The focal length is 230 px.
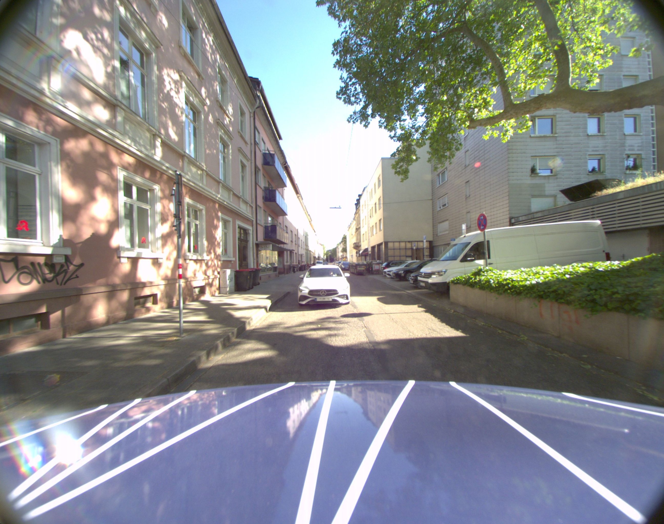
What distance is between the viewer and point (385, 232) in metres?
28.1

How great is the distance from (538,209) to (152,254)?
21941 millimetres

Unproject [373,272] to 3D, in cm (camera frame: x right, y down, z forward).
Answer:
(434, 87, 2510)

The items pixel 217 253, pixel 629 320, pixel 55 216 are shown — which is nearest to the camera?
pixel 629 320

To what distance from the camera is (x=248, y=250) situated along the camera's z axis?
47.9ft

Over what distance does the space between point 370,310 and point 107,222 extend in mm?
7316

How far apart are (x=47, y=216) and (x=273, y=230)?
13460 millimetres

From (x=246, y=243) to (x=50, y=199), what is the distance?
10.2 metres

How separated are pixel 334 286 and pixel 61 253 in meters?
6.47

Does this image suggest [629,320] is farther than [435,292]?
No

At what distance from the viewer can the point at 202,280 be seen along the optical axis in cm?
880

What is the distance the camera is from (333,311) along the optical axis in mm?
7802

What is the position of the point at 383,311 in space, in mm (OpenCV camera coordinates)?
(1671, 1554, 7746)

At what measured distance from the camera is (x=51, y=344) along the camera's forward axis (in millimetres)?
4053

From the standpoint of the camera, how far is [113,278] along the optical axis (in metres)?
5.32

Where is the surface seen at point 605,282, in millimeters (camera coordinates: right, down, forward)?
(5402, 354, 4623)

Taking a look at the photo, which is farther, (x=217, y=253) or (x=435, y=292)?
(x=217, y=253)

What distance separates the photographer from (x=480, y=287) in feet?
21.8

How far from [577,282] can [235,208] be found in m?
13.1

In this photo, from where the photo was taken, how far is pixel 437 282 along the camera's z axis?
8786 mm

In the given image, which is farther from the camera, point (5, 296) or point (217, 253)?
point (217, 253)

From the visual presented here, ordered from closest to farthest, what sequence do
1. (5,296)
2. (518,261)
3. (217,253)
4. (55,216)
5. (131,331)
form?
(5,296) → (55,216) → (131,331) → (518,261) → (217,253)

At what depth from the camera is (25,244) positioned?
410 cm
